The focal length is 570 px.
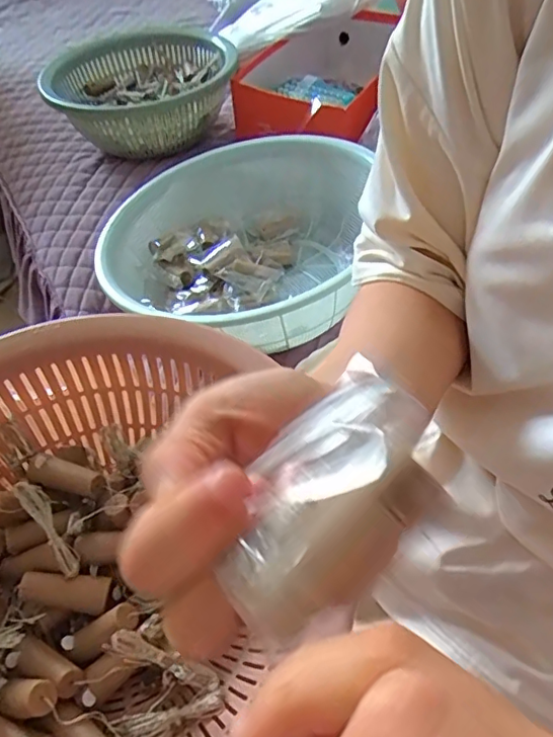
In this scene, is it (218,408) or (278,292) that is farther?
(278,292)

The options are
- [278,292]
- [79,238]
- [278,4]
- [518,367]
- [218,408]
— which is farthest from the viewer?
[278,4]

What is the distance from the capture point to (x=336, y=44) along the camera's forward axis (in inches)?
37.43

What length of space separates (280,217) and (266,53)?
0.952ft

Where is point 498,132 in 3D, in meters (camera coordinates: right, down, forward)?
(0.097, -0.103, 0.248)

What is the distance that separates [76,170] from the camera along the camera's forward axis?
33.72 inches

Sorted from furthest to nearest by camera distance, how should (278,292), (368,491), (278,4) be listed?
(278,4), (278,292), (368,491)

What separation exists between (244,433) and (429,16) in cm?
20.4

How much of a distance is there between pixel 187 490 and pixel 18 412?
0.281m

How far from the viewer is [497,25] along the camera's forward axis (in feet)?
0.737

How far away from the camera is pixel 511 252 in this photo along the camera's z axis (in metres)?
0.250

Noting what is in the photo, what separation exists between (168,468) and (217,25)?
106.7 cm

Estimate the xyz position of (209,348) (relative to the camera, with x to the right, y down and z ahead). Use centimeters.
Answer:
(-4.3, -1.3, 36.8)

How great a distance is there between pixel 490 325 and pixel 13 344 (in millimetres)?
284

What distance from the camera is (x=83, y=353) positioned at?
37.2 centimetres

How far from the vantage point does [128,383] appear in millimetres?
390

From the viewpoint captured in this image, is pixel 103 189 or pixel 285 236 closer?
pixel 285 236

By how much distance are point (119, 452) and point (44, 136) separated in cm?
74.9

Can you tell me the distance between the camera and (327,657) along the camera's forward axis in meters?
0.111

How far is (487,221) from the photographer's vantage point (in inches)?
10.44

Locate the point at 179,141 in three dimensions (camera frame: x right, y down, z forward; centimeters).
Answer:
(-13.7, -32.2, 81.0)

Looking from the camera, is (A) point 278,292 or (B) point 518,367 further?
(A) point 278,292

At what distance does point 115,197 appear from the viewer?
0.798 m
